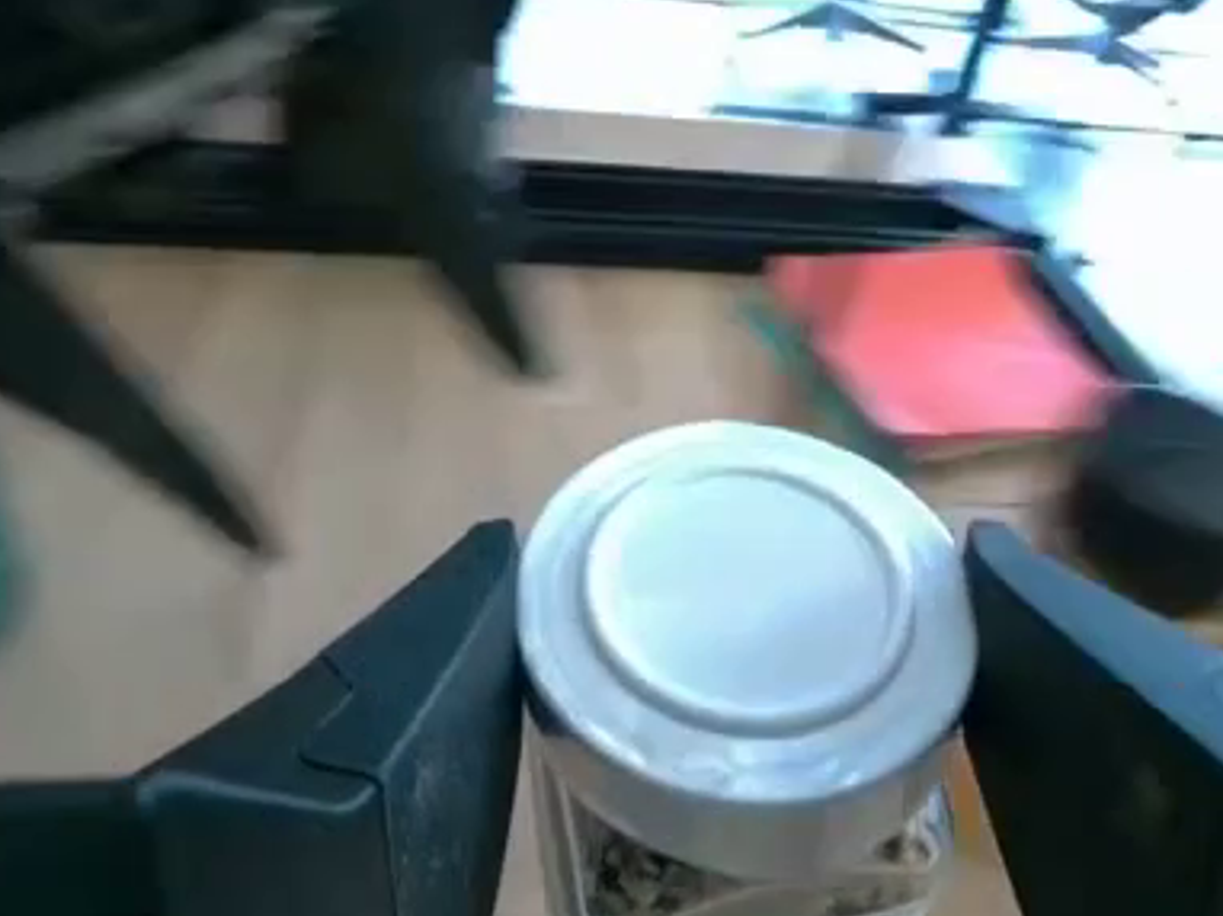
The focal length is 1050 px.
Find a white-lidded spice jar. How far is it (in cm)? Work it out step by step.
Location: (741, 693)
Opposite edges: (529, 691), (968, 691)
Span in the image = 968 - 529 = 439 px
True span ≈ 3.9 cm
Depth = focal length * true span / span in the image = 1050 * 3.9 / 439 = 9.3 cm
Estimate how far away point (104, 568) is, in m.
0.33
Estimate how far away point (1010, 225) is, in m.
0.56
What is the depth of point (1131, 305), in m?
0.53
